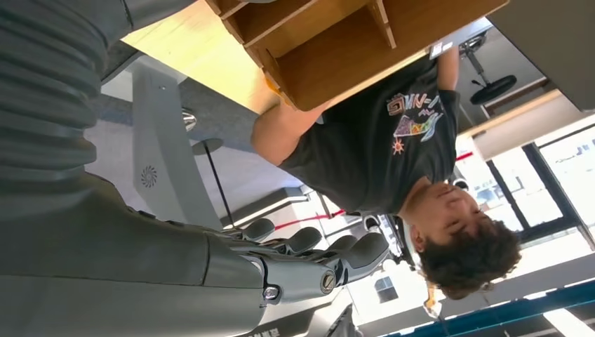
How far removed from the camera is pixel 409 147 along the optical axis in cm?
79.3

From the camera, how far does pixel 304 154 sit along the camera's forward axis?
25.32 inches

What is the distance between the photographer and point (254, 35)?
0.207m

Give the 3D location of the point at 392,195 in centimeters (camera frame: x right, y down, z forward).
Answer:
(24.8, 5.9, 77.9)

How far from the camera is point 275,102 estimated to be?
53.9 cm

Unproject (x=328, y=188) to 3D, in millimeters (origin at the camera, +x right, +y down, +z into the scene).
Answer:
(73, 37, 701)

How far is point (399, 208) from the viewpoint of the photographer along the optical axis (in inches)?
31.76

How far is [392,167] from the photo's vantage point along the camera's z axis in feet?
2.503

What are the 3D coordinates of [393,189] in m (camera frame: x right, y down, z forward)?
(0.251, 0.045, 0.777)

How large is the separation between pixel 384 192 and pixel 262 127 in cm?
37.1

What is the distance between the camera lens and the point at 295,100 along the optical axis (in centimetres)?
27.8

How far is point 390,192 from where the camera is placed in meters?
0.771

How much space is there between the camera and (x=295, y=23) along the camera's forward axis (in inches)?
10.46
